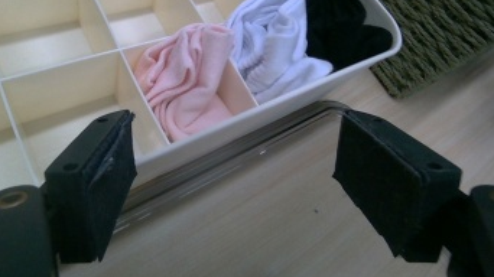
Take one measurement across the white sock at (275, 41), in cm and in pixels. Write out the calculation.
True size ≈ 4.9 cm
Edges: (233, 58), (306, 30)
Size in pixels = √((306 - 233)² + (58 - 30)²) = 78 px
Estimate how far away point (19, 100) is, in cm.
15.6
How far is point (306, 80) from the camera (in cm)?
16.9
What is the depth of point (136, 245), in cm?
16.9
